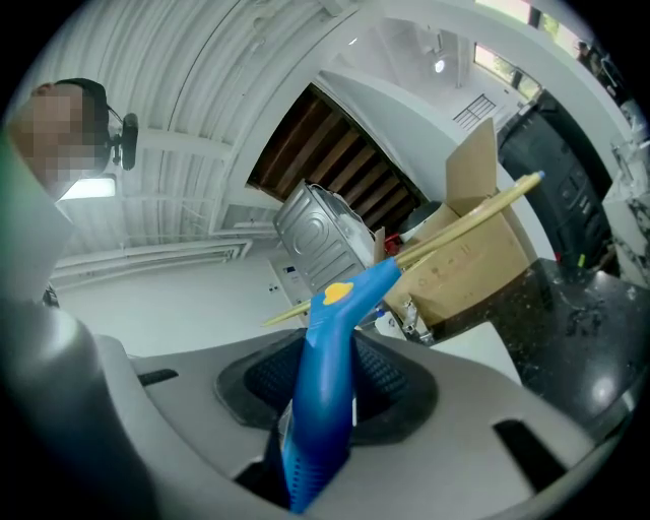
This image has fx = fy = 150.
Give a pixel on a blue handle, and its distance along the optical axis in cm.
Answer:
(327, 386), 7.6 centimetres
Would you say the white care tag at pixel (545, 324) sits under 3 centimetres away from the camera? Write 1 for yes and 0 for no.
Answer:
I can't tell, because I don't see any white care tag.
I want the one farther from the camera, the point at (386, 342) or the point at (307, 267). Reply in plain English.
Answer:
Between the point at (307, 267) and the point at (386, 342), the one that lies farther from the camera is the point at (307, 267).
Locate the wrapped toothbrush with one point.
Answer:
I don't see a wrapped toothbrush.
